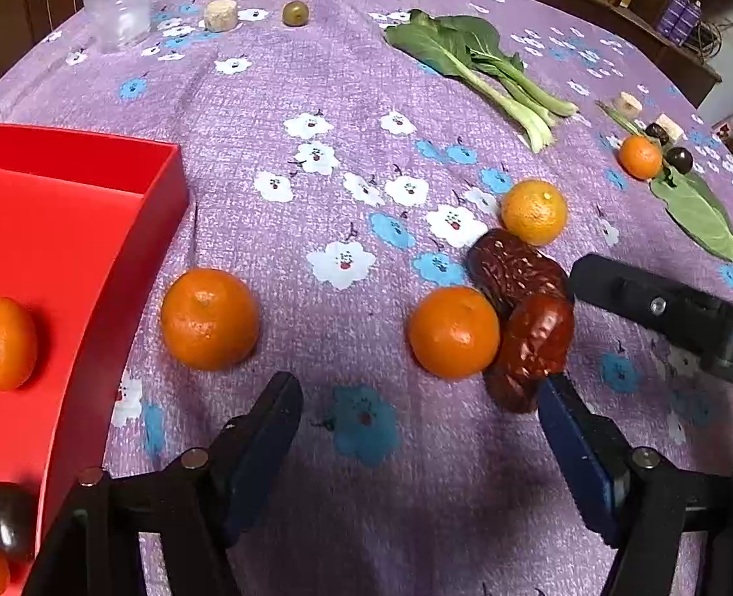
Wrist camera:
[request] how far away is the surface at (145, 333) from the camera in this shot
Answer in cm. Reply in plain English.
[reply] About 13.1 centimeters.
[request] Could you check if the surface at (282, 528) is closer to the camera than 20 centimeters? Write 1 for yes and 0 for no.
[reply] 1
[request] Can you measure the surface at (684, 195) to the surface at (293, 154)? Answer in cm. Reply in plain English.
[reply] Roughly 29.8 centimeters.
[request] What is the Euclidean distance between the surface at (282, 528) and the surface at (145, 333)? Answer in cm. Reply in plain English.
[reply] About 8.3 centimeters.
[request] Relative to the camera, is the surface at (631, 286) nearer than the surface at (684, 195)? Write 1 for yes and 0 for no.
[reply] 1
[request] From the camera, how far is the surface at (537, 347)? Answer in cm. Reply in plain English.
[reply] 11.9 centimeters, roughly.
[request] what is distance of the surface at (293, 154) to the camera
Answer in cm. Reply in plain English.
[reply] About 19.2 centimeters.
